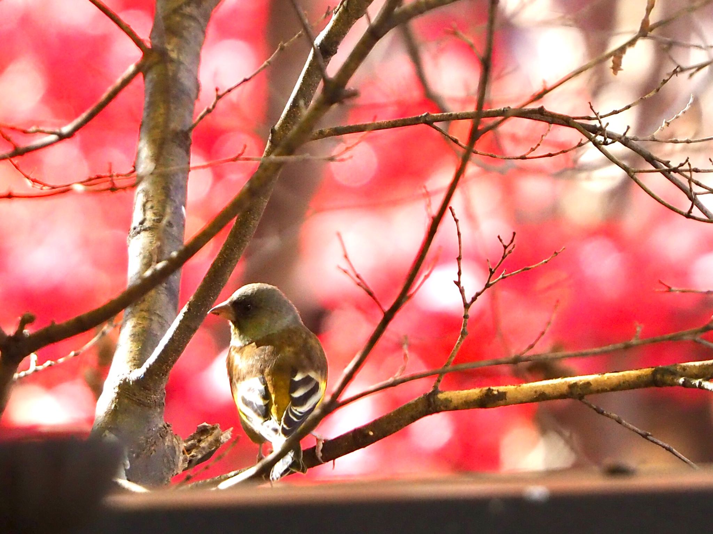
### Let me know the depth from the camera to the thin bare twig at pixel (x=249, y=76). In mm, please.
Approx. 638 mm.

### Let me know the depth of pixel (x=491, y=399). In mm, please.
Approx. 583 mm.

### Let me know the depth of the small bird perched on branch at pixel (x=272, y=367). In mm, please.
Approx. 774 mm.

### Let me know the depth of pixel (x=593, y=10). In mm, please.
Approx. 1037 mm.

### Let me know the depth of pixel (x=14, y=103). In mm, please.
Approx. 933 mm.

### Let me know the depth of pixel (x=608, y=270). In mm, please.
Approx. 890 mm.

